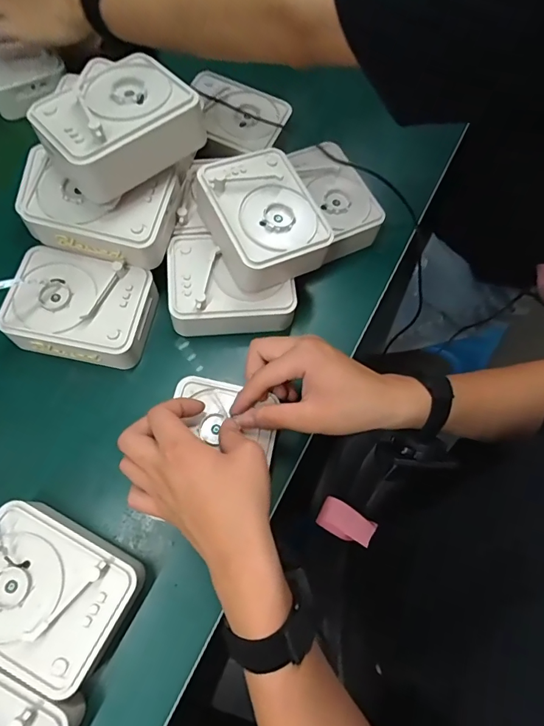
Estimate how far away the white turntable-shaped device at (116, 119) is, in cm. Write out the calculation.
Edge pixels: (55, 166), (188, 86)
True size ≈ 13.7 cm
Size in the image = sqrt((188 - 55)^2 + (166 - 86)^2) = 155 px
Focal length ≈ 440 px
Depth = focal length * true size / size in the image = 440 * 13.7 / 155 = 38.9 cm
